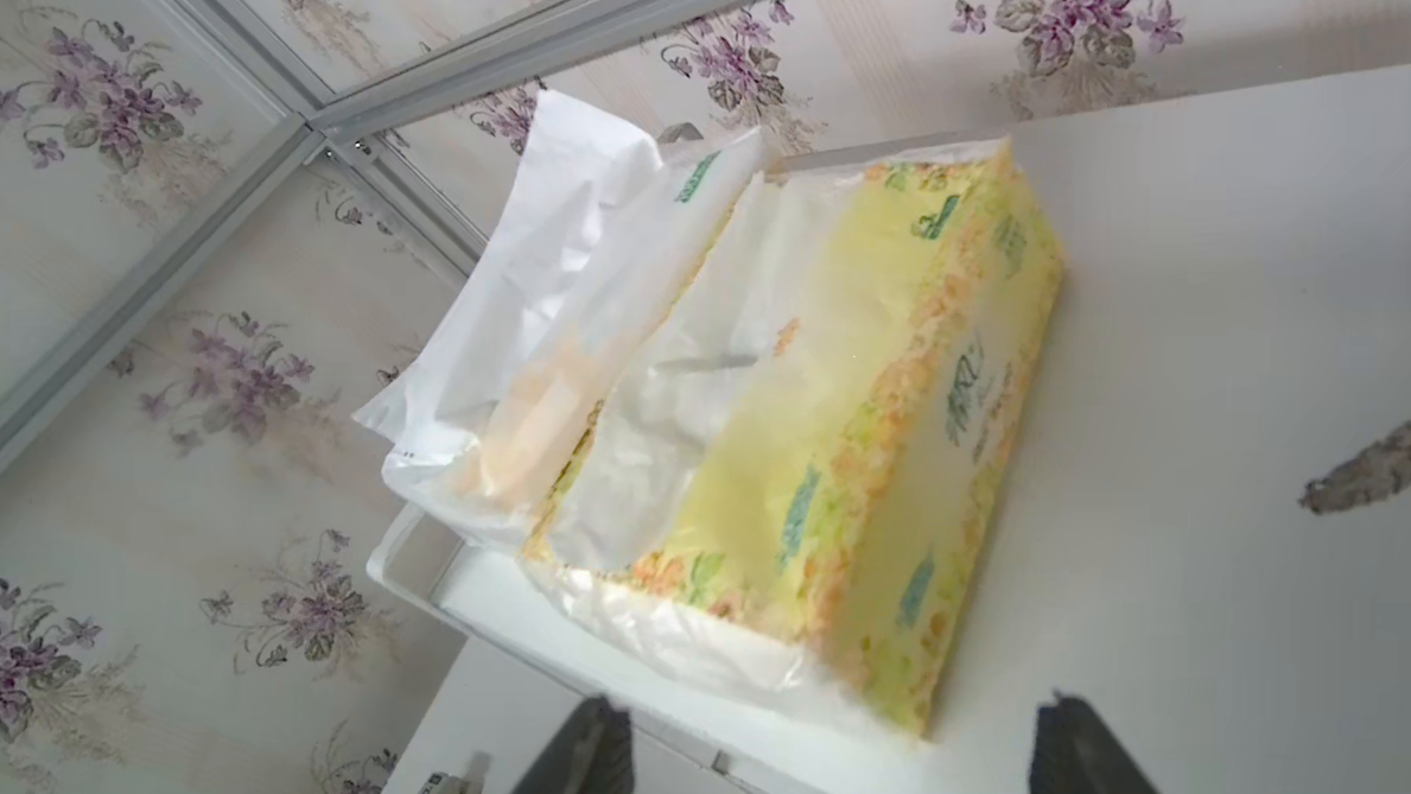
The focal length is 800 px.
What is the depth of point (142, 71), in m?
0.631
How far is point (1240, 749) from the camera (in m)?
0.135
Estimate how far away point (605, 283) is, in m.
0.244
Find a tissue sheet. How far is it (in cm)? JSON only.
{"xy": [764, 518], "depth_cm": 16.0}
